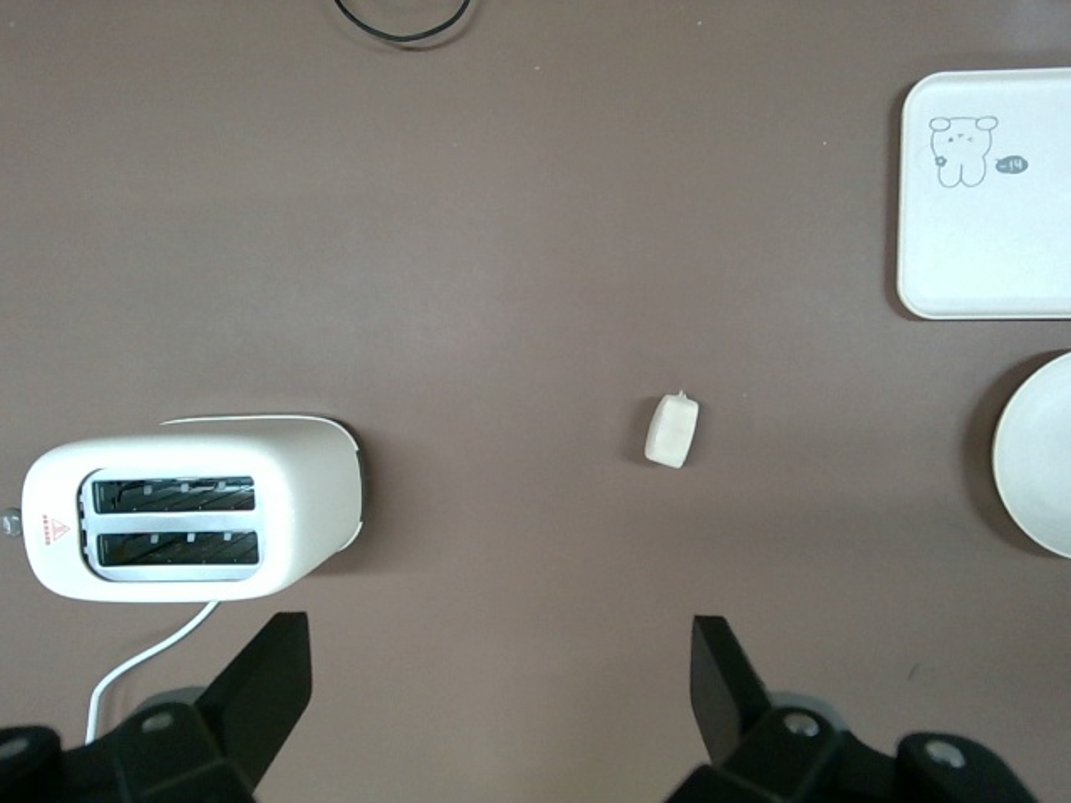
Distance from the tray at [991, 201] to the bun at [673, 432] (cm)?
36.2cm.
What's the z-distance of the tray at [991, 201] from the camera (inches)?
23.2in.
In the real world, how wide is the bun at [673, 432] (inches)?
1.6in.
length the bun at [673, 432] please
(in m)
0.069m.
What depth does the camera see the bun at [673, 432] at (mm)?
585mm.
